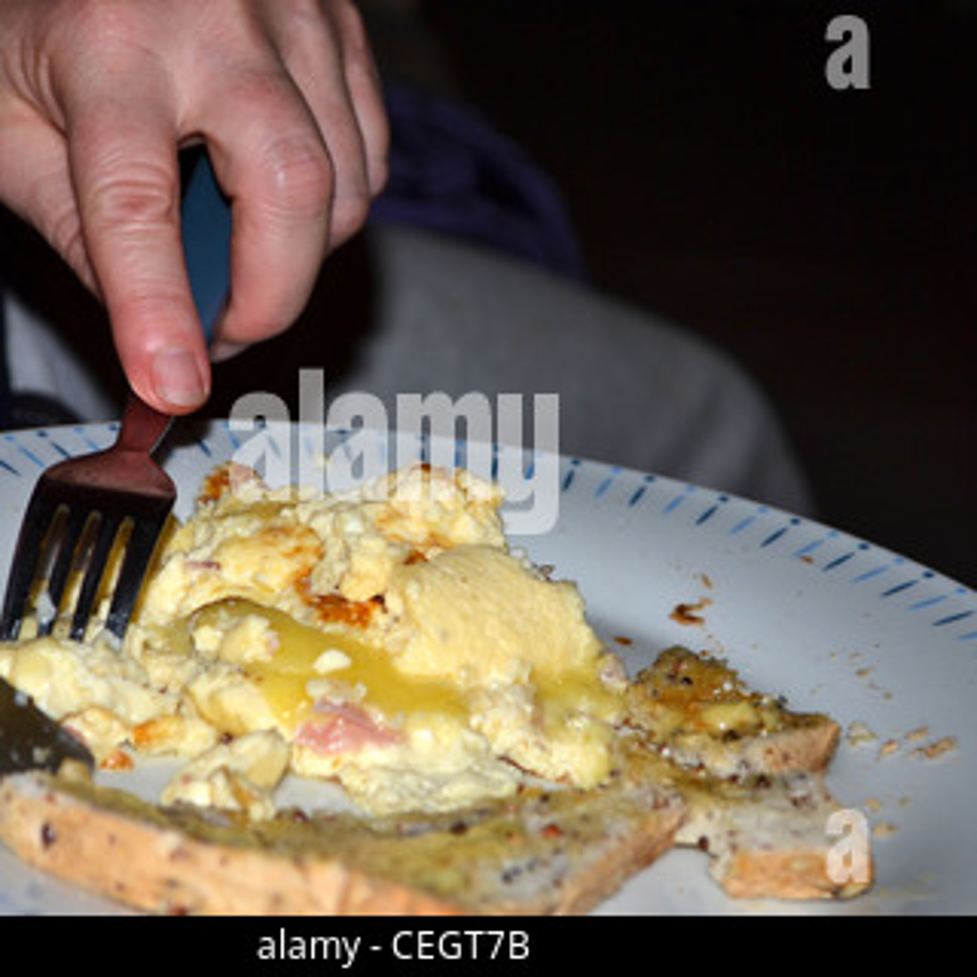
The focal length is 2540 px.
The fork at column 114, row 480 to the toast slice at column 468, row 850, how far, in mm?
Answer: 108 mm
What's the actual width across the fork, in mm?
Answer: 22 mm
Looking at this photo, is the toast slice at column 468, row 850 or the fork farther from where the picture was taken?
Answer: the fork
